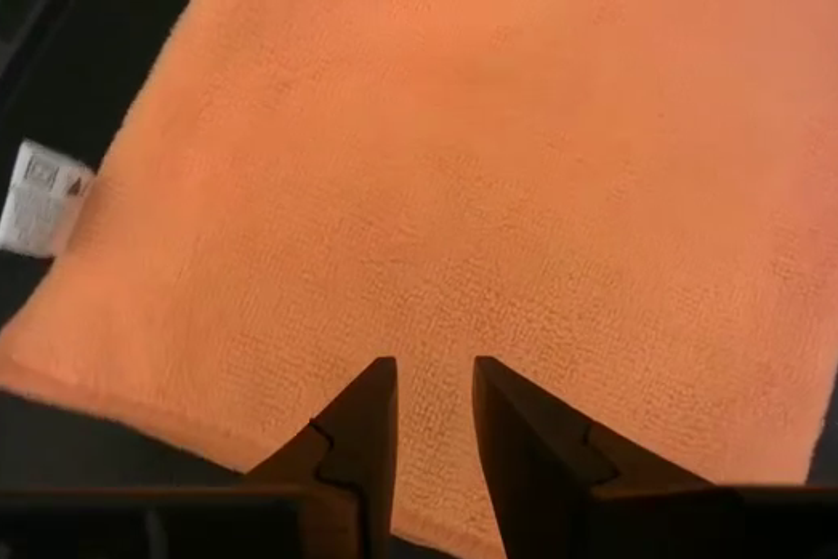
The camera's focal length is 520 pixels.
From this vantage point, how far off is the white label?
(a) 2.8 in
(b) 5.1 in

(b)

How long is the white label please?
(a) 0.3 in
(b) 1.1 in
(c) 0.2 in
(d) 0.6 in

(b)

